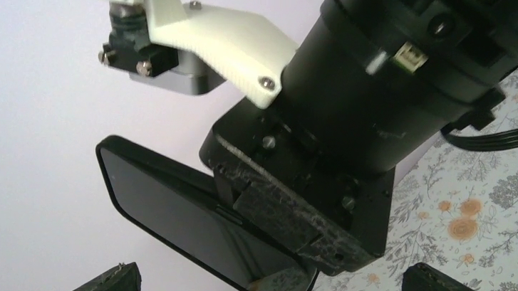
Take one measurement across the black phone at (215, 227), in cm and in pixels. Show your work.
True span ≈ 15.0 cm
Edge pixels: (96, 153), (311, 287)
Span in pixels = √((311 - 96)² + (287 - 153)²) = 253 px
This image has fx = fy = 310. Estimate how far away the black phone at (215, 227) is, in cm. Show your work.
Depth = focal length · true span / span in pixels = 310 · 15.0 / 253 = 18.4 cm
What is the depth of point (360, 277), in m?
0.518
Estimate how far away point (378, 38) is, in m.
0.078
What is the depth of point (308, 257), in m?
0.102
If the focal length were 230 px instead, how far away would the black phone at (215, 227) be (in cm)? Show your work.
Depth = focal length · true span / span in pixels = 230 · 15.0 / 253 = 13.6 cm
